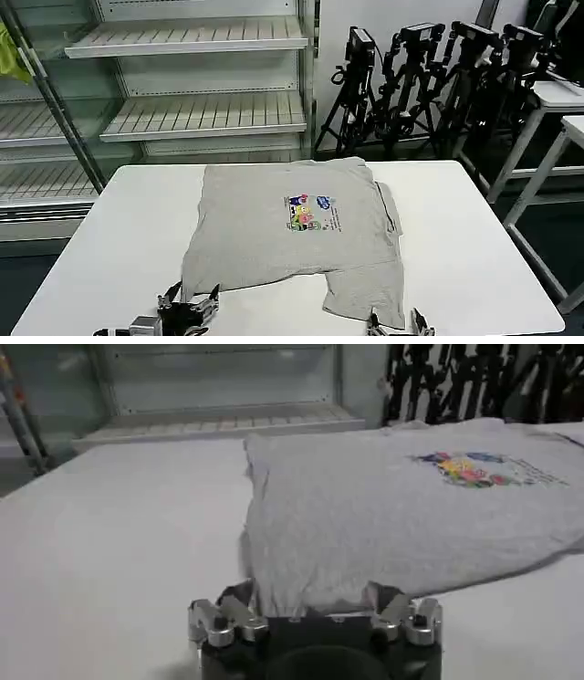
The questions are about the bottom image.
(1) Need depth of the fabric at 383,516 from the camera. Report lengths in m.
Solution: 0.324 m
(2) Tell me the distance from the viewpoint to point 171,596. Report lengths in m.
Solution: 0.233 m
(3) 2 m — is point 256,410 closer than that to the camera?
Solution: yep
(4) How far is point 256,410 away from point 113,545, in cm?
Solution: 100.0 cm
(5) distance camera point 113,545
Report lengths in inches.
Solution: 11.5 in
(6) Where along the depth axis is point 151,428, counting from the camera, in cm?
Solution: 99.5 cm
